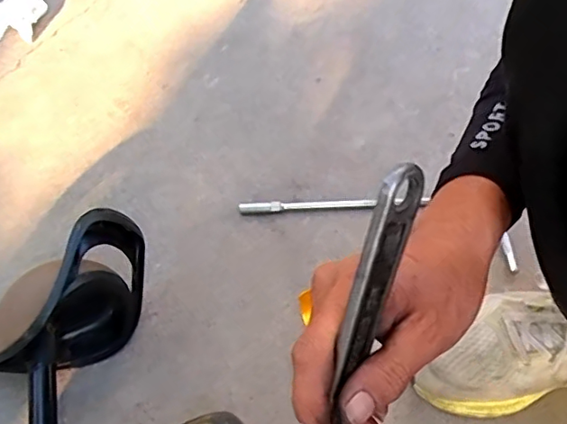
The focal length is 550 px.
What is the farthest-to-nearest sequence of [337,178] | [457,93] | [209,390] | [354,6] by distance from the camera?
[354,6]
[457,93]
[337,178]
[209,390]

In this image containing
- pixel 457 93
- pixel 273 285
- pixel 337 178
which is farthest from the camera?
pixel 457 93

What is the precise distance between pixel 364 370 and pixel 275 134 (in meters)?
0.494

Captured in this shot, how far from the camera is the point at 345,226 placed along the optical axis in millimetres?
637

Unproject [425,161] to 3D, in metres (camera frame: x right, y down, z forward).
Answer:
(0.175, -0.062, 0.695)

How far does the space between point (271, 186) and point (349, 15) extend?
0.341m

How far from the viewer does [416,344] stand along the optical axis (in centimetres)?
27.2

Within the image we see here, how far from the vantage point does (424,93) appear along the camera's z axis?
0.759m

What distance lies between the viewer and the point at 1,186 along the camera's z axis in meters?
0.655

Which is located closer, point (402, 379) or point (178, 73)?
point (402, 379)

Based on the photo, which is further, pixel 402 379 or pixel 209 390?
pixel 209 390

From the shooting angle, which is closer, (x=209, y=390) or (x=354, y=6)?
(x=209, y=390)

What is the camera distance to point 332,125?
2.399 feet

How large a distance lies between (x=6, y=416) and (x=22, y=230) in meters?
0.214

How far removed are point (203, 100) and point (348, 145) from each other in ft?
0.694

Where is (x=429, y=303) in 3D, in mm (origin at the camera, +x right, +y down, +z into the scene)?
(73, 46, 280)

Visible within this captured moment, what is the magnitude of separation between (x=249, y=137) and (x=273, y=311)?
0.816ft

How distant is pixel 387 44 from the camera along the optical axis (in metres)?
0.814

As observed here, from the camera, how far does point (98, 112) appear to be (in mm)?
737

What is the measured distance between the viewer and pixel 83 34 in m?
0.855

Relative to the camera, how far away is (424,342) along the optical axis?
0.895 feet

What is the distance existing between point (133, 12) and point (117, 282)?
1.757 ft

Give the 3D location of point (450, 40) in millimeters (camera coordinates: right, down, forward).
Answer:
(237, -244, 814)
